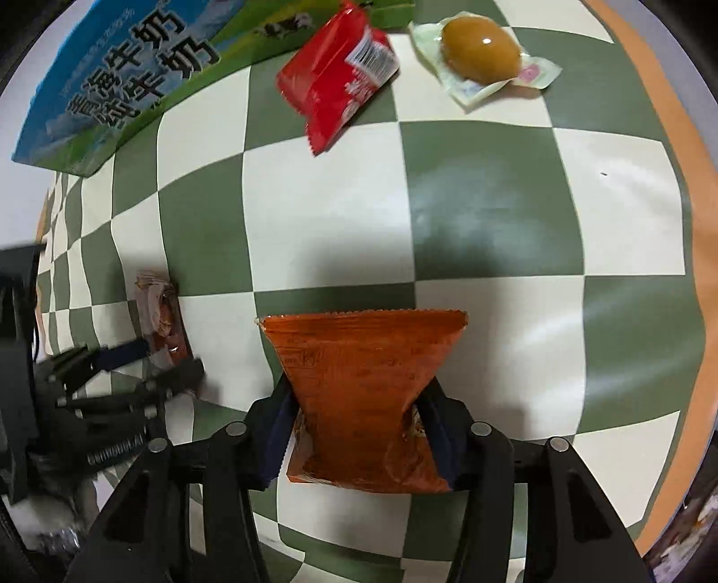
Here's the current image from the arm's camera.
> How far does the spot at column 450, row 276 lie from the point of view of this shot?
101 mm
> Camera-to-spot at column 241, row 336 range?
134 mm
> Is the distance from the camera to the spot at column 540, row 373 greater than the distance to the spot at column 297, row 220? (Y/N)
N
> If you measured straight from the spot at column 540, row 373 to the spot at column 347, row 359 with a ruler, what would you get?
79 mm
